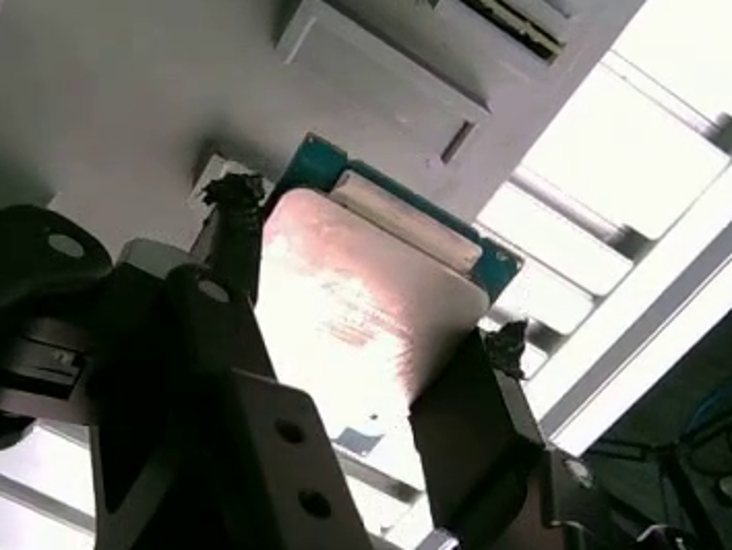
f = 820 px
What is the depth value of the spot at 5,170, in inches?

around 9.2 inches

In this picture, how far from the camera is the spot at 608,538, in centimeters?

around 10.6 centimeters

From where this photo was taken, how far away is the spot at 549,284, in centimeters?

around 26.6 centimeters

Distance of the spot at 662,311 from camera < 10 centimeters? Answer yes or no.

no

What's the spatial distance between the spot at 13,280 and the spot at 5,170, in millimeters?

around 157 millimeters

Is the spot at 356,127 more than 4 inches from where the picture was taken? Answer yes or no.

yes

